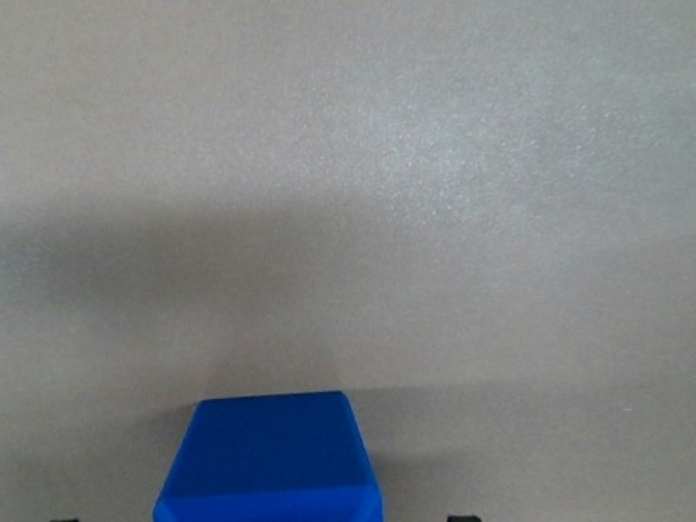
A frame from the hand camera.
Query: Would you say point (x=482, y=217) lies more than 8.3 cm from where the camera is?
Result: Yes
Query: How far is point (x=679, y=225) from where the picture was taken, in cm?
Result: 20.0 cm
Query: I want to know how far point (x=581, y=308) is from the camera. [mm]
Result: 200 mm
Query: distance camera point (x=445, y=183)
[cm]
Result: 19.4 cm
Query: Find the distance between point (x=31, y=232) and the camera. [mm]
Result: 187 mm
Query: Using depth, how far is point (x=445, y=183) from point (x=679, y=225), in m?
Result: 0.072 m
